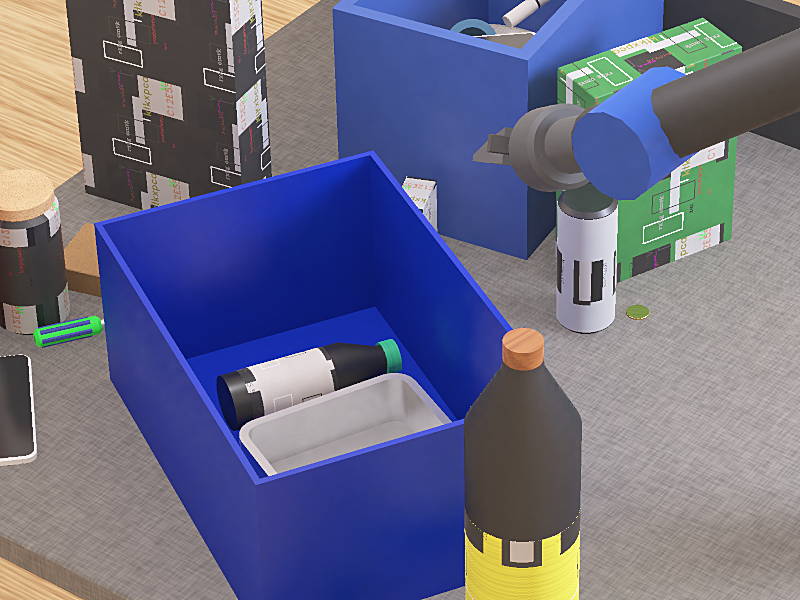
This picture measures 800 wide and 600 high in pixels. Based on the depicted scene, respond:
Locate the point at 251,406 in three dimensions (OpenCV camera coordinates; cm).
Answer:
(-12.7, 9.1, 250.4)

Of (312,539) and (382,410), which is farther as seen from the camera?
(382,410)

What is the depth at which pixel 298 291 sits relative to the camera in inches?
103.27

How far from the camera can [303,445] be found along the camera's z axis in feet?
8.192

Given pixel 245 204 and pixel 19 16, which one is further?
pixel 19 16

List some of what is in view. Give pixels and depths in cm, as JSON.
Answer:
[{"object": "jar", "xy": [30, 253], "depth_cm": 259.2}, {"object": "screwdriver", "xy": [68, 331], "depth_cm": 263.1}]

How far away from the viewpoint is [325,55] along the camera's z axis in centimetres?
302.3

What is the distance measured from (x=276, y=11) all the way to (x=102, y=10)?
73.72 inches

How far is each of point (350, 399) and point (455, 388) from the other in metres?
0.094

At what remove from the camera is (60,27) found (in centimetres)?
452.3

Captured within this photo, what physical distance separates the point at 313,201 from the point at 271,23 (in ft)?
6.493

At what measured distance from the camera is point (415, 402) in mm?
2496

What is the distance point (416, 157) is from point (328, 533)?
0.554 metres

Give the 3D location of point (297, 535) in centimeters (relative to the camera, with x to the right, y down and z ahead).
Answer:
(-7.9, 18.3, 226.2)

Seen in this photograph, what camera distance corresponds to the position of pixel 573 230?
256.6cm

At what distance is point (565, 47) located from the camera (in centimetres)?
266.7

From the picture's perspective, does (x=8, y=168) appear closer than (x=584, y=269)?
No

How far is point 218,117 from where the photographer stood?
105.89 inches
